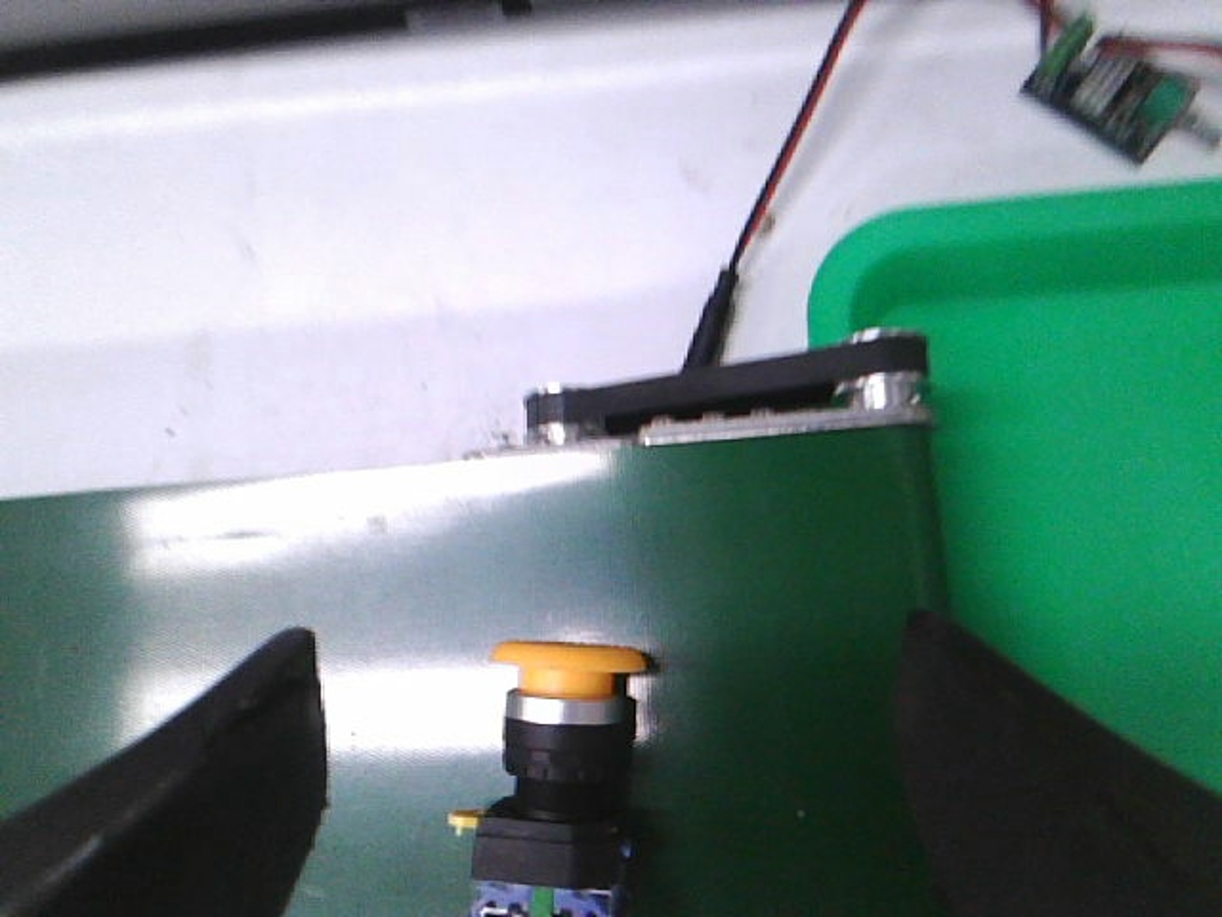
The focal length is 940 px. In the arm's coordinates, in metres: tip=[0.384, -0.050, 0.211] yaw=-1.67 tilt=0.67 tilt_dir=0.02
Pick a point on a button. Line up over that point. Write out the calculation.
Button: pixel (568, 755)
Going straight down, the gripper lands at: (676, 716)
Error right in the picture ≈ -0.024 m
Error up in the picture ≈ -0.008 m
Picture right, in the arm's axes = (cos(yaw), sin(yaw)) = (cos(-1.67), sin(-1.67)) = (-0.099, -0.995)
Picture up, in the arm's axes = (-sin(yaw), cos(yaw)) = (0.995, -0.099)
Move = error right × picture right + error up × picture up = -0.024 × (-0.099, -0.995) + (-0.008) × (0.995, -0.099) = (-0.006, 0.025) m
Goal = tip + move = (0.384, -0.050) + (-0.006, 0.025) = (0.378, -0.025) m
Distance to move = √((-0.006)² + 0.025²) = 0.026 m
Lined up already (within 0.02 m)? 0.026 ≥ 0.02, so no
